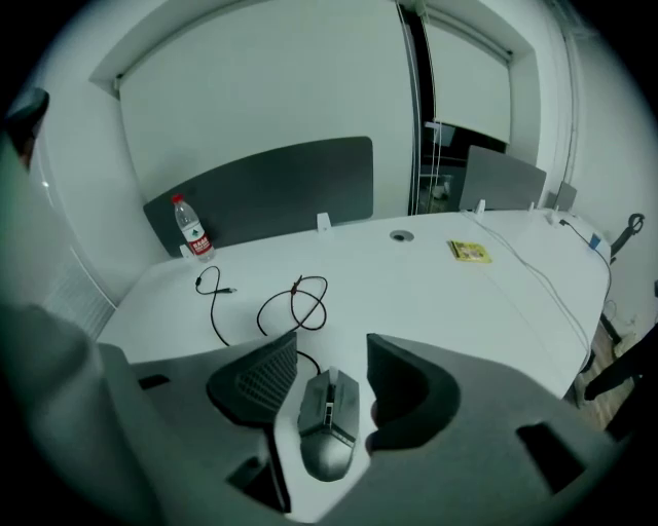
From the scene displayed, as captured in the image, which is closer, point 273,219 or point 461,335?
point 461,335

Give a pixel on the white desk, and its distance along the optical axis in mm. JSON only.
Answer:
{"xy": [442, 299], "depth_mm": 236}

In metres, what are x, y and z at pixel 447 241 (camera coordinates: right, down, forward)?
(0.318, -0.047, 0.360)

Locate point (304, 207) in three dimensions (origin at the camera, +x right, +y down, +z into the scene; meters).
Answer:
(-0.072, -0.149, 0.426)

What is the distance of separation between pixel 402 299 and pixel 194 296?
0.467 metres

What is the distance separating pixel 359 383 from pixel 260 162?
48.5 cm

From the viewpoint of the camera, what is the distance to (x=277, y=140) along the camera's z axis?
0.439 metres

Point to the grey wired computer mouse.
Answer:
[329, 430]

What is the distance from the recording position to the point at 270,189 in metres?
0.382

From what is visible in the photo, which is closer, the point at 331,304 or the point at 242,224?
the point at 331,304

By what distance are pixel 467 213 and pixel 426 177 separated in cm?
25.9

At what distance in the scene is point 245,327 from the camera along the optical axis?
9.46 inches

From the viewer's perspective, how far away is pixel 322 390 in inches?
5.29

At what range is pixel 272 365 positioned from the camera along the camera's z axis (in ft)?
0.266

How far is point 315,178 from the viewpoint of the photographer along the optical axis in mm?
377

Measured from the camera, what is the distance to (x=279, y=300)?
0.926 feet

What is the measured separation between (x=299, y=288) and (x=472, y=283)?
353 millimetres

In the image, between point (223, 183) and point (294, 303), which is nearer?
point (294, 303)

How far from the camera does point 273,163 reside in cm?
34.2
